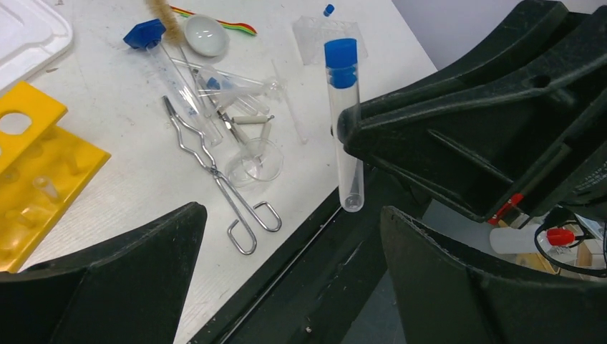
The photo shows the blue cap at column 144, row 35, relative to the yellow holed rack at column 51, row 161, on the right.
The answer for where the blue cap at column 144, row 35 is vertically in the image relative to the yellow holed rack at column 51, row 161 is up.
